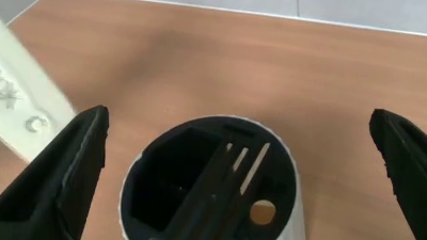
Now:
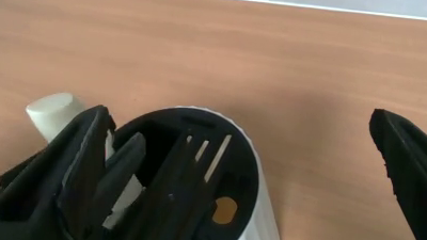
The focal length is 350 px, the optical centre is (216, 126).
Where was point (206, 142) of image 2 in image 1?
[246, 149]
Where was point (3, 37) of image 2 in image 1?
[43, 46]
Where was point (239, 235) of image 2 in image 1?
[278, 234]
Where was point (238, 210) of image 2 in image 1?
[277, 212]
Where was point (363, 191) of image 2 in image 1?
[390, 205]
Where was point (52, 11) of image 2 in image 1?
[90, 22]
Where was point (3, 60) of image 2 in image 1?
[43, 67]
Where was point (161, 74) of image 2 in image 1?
[193, 85]
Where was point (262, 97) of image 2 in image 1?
[290, 110]
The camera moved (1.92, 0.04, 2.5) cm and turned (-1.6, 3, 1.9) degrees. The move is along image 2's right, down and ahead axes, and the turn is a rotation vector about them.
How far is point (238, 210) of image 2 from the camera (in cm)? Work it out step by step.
Same point in image 1: (277, 212)
Lens distortion: small
With the camera's turn undone = (277, 212) rotated by (1.6, -3, -1.9) degrees = (261, 199)
Parallax in x = 261 - 238 = 23 px
Pixels from centre = 261 - 216 = 45 px
Depth = (focal length * move right - pixels from centre * move ahead) / parallax = (350 * 1.92 - 45 * 2.5) / 23 = (672 - 112.5) / 23 = 559.5 / 23 = 24.3 cm
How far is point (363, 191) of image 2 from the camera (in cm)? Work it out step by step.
Same point in image 1: (390, 205)
Lens distortion: small
With the camera's turn undone = (390, 205) rotated by (1.6, -3, -1.9) degrees = (369, 188)
Parallax in x = 369 - 363 = 6 px, too small to triangulate
Depth ≈ 43.7 cm
